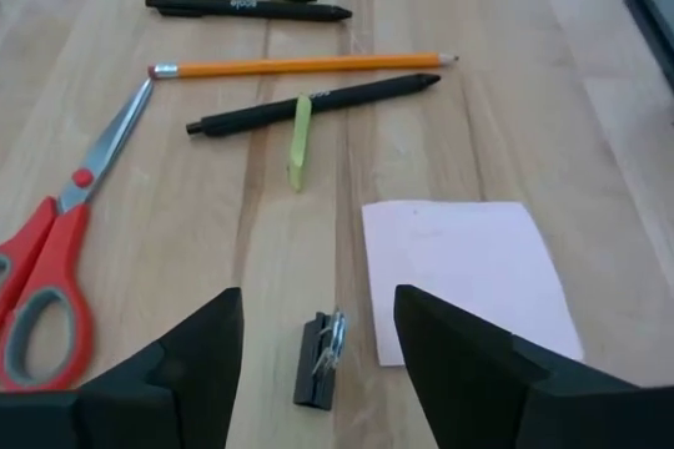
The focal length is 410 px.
How far should the end effector advance along its axis to be level with the small black binder clip @ (320, 363) in cm? Roughly is fine. -> About 4 centimetres.
Quick check: fingertips to the red-handled scissors @ (20, 293), along the approach axis, how far in cm? Roughly is fine. -> About 7 centimetres.
how far is the yellow-green eraser @ (301, 140) away from the gripper tips
Report lengths in cm. Roughly is fine. -> About 11 centimetres.
Which is the shorter reach from the fingertips, the orange pencil @ (301, 62) or the black pen @ (318, 102)? -> The black pen.
From the wrist camera, does the red-handled scissors @ (20, 293) show up left or right of the gripper? -> Left.
you need to point at the small black binder clip @ (320, 363) - up or down in your camera picture? -> Down.
